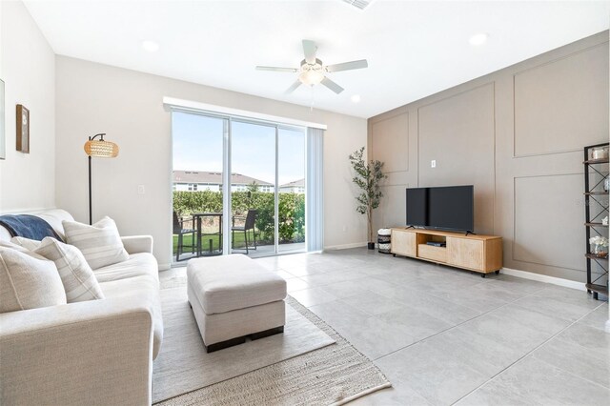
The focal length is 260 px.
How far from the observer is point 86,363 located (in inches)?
36.1

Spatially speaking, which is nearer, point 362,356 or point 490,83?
point 362,356

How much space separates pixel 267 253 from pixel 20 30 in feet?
13.2

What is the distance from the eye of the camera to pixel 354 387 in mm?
1452

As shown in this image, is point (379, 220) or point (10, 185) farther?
point (379, 220)

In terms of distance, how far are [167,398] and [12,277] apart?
3.00 ft

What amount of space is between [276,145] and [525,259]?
4.19m

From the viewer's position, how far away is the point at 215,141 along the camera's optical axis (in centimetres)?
438

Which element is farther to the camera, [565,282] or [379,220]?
[379,220]

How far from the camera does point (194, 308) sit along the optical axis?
6.93 ft

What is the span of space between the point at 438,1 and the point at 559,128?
7.25ft

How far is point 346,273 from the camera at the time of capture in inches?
147

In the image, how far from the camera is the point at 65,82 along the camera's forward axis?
10.7 ft

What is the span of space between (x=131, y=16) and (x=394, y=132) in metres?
4.46

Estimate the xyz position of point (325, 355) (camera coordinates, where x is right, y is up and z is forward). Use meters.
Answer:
(0.14, -1.01, 1.74)

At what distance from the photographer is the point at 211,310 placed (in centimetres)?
174

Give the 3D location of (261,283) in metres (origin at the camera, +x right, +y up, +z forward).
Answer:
(-0.31, -0.58, 1.90)

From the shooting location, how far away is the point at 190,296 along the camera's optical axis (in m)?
2.38

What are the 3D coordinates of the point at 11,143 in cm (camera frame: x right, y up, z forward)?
(-242, 49, 217)

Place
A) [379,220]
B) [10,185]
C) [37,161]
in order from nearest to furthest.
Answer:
1. [10,185]
2. [37,161]
3. [379,220]

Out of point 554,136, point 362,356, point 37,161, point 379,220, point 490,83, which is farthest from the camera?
point 379,220

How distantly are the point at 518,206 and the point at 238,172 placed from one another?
419cm

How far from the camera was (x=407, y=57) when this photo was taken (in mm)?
3324
